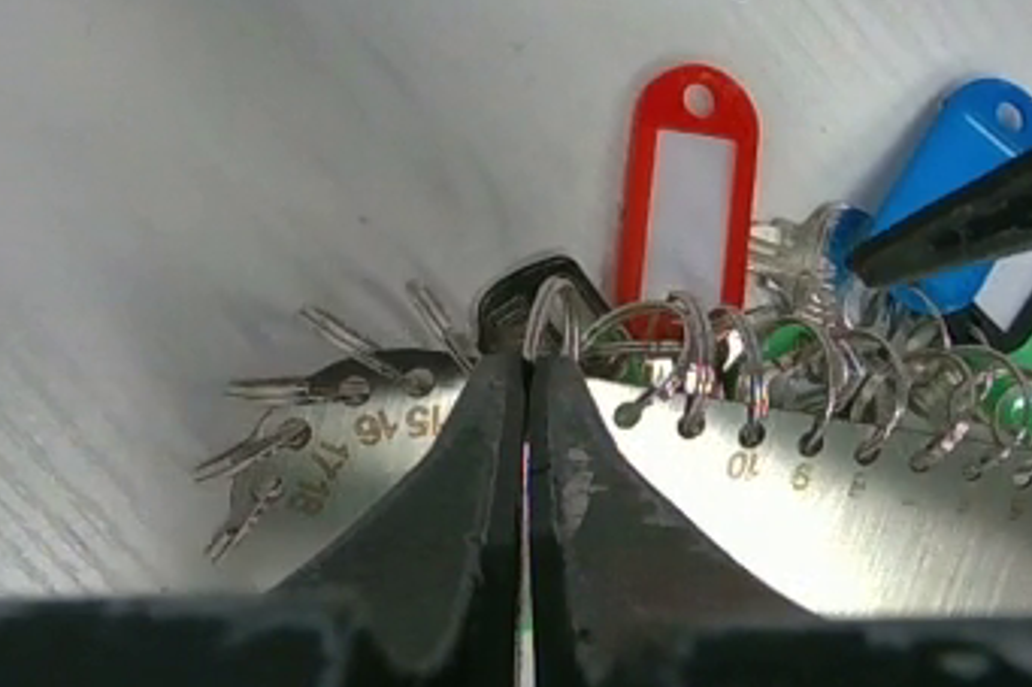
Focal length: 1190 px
breadth of the red tag near [697, 137] (centimetres) = 2
camera depth of the red tag near [697, 137] (centimetres) = 20
object length the red tag near [697, 137] (centimetres) = 4
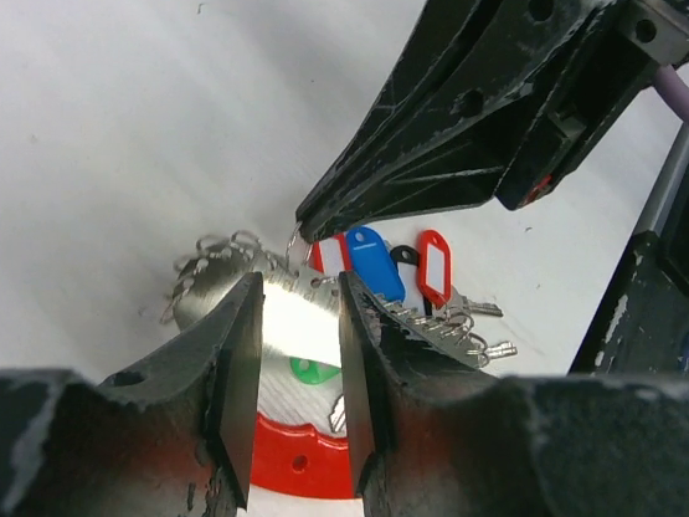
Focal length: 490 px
camera depth of the red tag near [432, 247] (centimetres) = 28
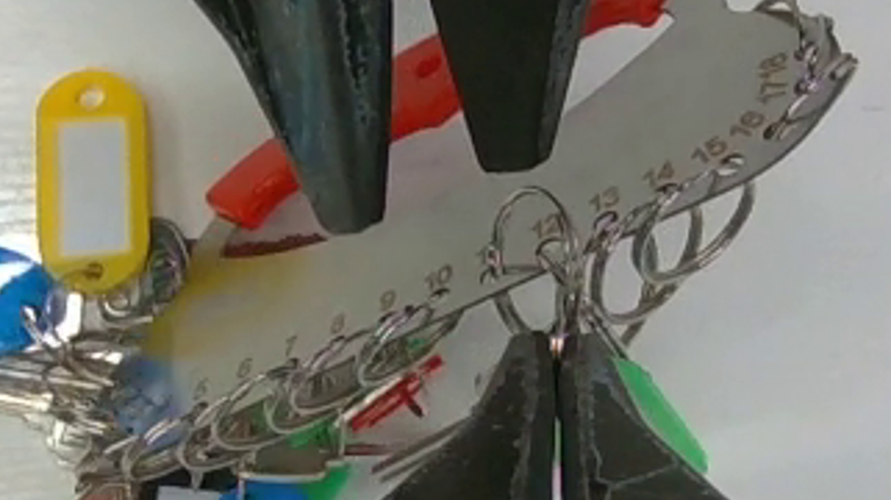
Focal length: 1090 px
camera depth of the yellow tag near [90, 115] (centimetres) = 22
